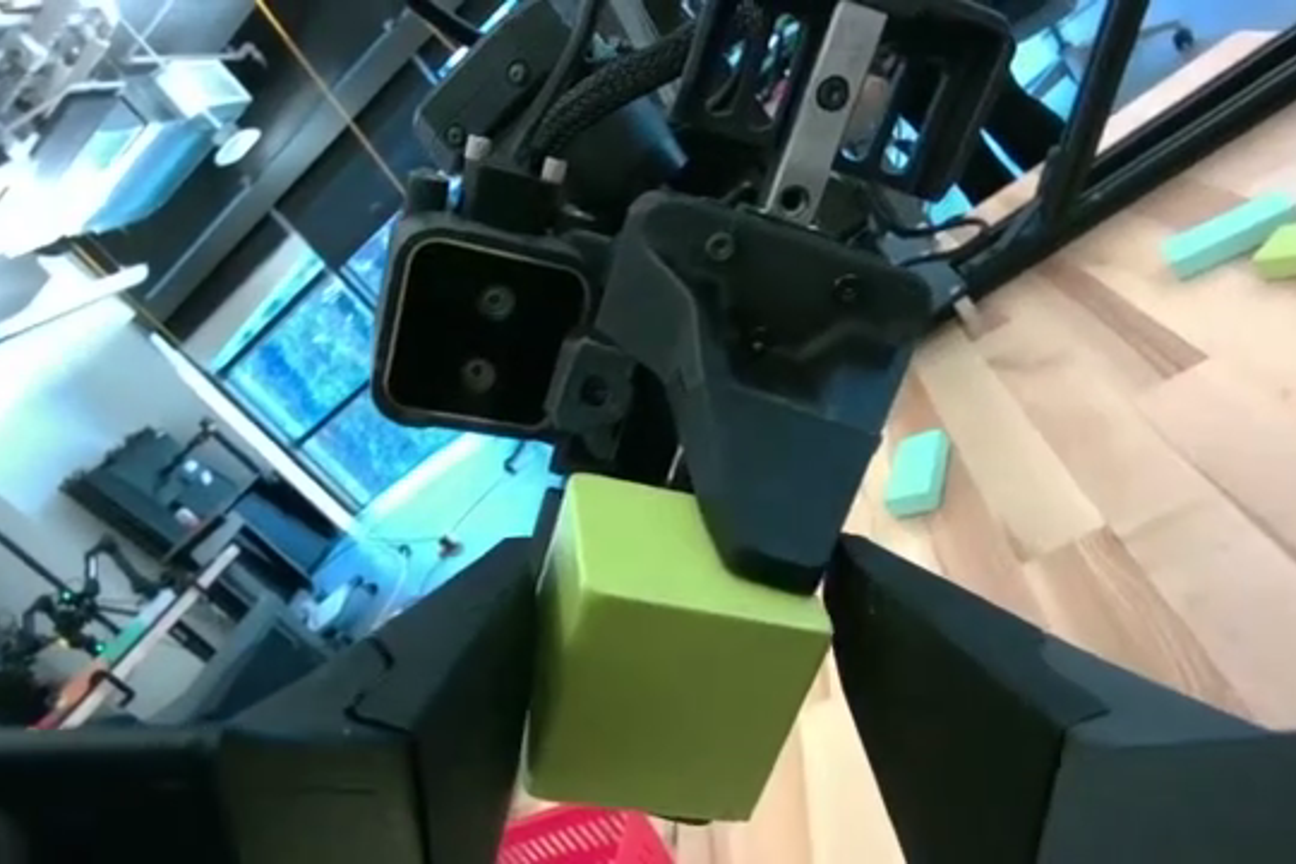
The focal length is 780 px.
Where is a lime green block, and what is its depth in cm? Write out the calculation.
Pixel: (682, 649)
Edges: (646, 809), (702, 524)
Size in the image = sqrt((702 - 646)^2 + (809 - 524)^2) = 290 px
True size: about 3.7 cm
Distance = focal length * true size / size in the image = 780 * 3.7 / 290 = 10.0 cm
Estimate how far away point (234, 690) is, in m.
3.069
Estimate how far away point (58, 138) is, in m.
3.424
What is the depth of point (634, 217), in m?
0.150
